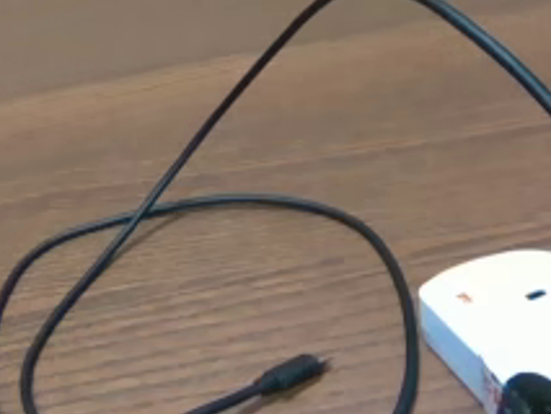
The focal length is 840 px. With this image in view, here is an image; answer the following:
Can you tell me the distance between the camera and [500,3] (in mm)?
636

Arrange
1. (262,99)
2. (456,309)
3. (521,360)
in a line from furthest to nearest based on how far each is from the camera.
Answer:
(262,99)
(456,309)
(521,360)

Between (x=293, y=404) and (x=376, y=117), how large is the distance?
0.743ft

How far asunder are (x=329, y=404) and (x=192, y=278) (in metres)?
0.102

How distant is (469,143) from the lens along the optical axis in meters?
0.487

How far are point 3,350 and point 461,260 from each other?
21.3 cm

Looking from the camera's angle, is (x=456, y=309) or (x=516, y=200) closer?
(x=456, y=309)

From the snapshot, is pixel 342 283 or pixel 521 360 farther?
pixel 342 283

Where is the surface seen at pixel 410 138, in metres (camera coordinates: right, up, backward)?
(0.073, 0.040, -0.499)

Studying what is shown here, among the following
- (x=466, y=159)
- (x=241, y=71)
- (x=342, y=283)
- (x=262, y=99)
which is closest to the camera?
(x=342, y=283)

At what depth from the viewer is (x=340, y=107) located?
54.2 cm

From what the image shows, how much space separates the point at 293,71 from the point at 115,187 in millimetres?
167

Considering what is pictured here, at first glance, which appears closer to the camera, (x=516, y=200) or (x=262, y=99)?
(x=516, y=200)

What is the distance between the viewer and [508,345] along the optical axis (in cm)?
32.6

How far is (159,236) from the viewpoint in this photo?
0.449 m

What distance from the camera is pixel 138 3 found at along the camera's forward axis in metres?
0.597

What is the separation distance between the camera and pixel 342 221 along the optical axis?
443 mm

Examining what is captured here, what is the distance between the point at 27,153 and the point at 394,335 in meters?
0.282

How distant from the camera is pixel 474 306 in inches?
13.57

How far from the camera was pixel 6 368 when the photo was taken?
1.229 feet

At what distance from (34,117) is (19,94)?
0.163 feet

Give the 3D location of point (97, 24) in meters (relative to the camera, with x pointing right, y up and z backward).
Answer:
(-0.131, 0.134, -0.601)

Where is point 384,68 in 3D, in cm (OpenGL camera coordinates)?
(6.9, 9.3, -57.8)
